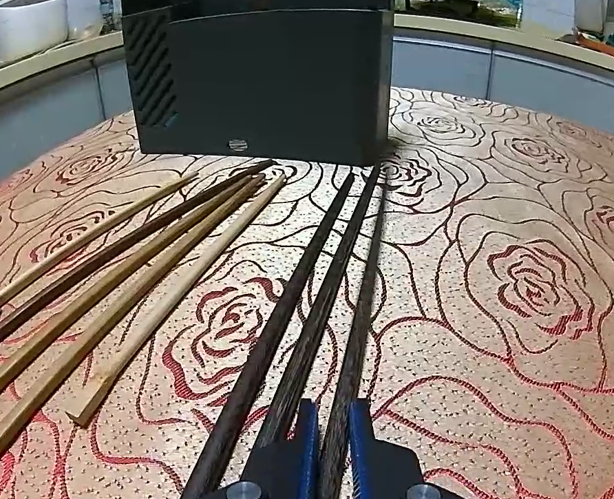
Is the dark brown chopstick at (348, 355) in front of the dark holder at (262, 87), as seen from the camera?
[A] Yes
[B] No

A

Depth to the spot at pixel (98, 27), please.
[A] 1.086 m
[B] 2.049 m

A

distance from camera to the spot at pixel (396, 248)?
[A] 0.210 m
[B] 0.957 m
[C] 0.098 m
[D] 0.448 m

A

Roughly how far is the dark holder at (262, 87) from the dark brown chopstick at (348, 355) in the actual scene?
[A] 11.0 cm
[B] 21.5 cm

B

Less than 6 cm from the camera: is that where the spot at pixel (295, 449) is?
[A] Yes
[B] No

B

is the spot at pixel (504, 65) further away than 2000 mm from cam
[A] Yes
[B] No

B

